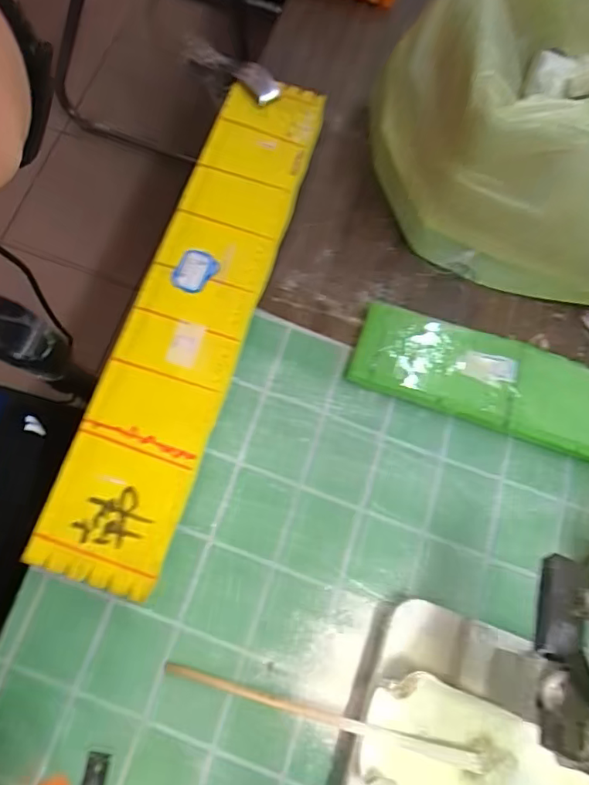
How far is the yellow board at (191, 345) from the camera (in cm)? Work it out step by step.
Edges: (282, 88), (88, 586)
Physical span ≈ 33.5 cm
Span in the image = √((282 − 88)² + (586 − 88)²) = 534 px
Focal length ≈ 530 px
Distance = focal length × physical span / span in the image = 530 × 33.5 / 534 = 33.2 cm
